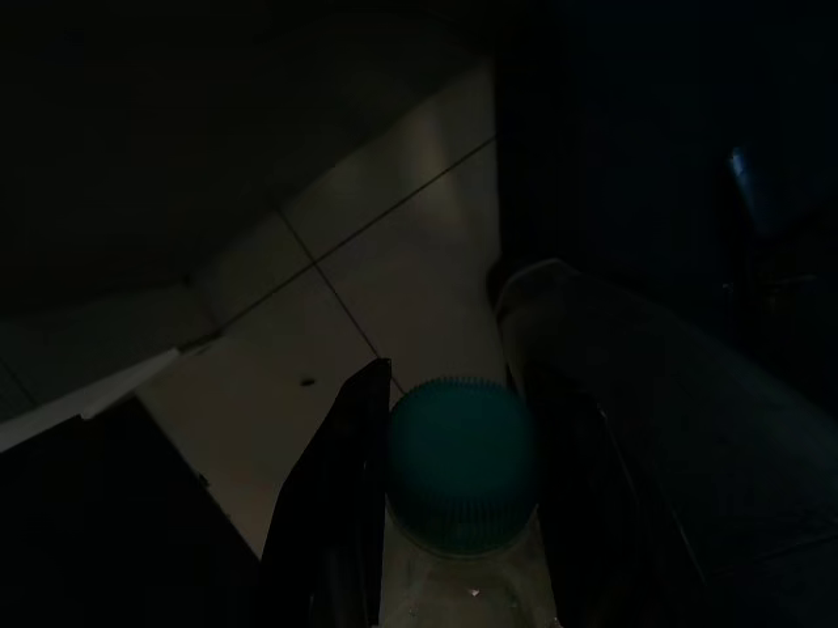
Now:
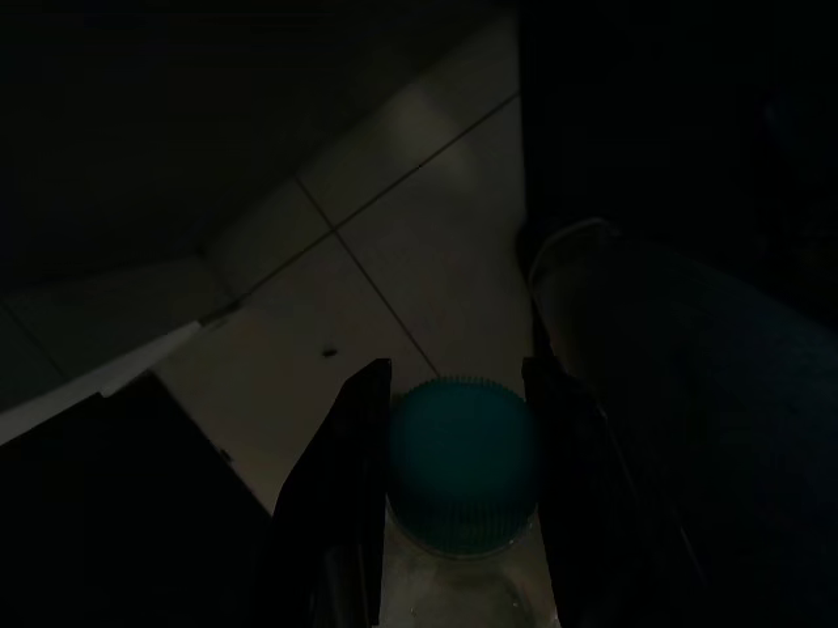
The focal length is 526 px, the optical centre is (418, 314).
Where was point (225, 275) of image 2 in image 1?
[209, 303]
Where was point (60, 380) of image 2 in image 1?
[33, 408]
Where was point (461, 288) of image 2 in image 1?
[437, 323]
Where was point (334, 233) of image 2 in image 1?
[315, 266]
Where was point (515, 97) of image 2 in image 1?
[491, 142]
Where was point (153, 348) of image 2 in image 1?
[131, 375]
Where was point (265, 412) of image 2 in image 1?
[243, 438]
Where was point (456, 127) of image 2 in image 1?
[434, 169]
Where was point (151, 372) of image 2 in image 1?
[134, 394]
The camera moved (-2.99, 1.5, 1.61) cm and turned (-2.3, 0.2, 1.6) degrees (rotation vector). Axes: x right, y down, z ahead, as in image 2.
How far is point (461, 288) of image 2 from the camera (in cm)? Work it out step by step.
Same point in image 1: (437, 323)
Lens distortion: small
Without the rotation = (437, 323) rotated by (2.3, -0.2, -1.6) degrees = (435, 301)
Disparity in x = 435 - 461 = -26 px
Pixels from centre = 435 - 418 = 17 px
Depth = (focal length * move right - pixels from centre * move ahead) / disparity = (526 * (-2.99) - 17 * 1.61) / (-26) = (-1572.74 - 27.37) / (-26) = -1600.11 / (-26) = 61.5 cm
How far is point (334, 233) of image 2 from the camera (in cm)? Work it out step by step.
Same point in image 1: (315, 266)
Lens distortion: small
Without the rotation = (315, 266) rotated by (2.3, -0.2, -1.6) degrees = (311, 248)
Disparity in x = 311 - 334 = -23 px
Pixels from centre = 311 - 418 = -107 px
Depth = (focal length * move right - pixels from centre * move ahead) / disparity = (526 * (-2.99) - (-107) * 1.61) / (-23) = (-1572.74 - (-172.27)) / (-23) = -1400.47 / (-23) = 60.9 cm
